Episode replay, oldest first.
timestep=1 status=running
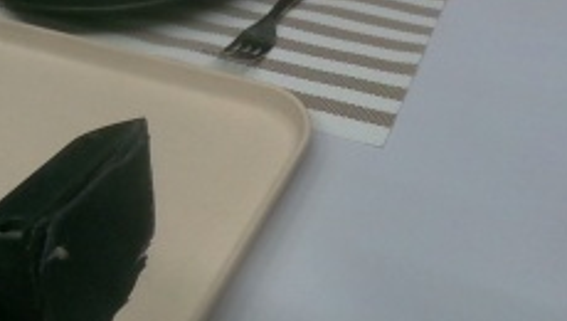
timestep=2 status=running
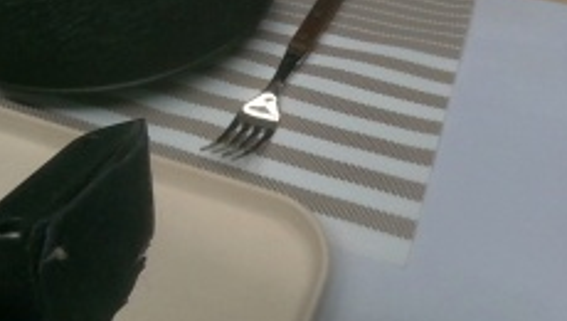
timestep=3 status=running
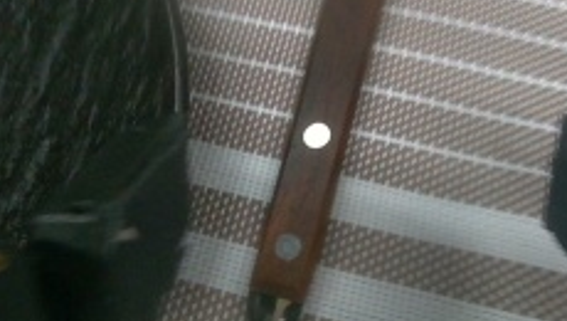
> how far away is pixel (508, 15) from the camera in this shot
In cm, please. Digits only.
14.4
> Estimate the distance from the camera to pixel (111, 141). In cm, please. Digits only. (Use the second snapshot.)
8.4
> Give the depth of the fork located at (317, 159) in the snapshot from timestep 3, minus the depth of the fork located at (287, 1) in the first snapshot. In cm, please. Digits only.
-21.6
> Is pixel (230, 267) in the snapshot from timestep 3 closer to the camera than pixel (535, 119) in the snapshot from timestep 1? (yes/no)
yes
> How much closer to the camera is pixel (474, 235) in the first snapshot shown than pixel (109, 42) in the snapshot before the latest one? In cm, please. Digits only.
11.9
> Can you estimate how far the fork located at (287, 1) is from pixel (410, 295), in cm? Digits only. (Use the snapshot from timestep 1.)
21.8
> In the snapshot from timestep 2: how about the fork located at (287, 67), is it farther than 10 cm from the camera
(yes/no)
yes
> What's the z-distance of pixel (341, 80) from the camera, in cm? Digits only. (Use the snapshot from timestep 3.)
13.3
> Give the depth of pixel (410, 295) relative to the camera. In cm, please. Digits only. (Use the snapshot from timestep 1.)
19.4
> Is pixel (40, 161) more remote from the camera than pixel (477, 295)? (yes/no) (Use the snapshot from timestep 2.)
yes
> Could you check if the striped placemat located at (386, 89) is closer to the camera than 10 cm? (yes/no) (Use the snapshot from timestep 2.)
no
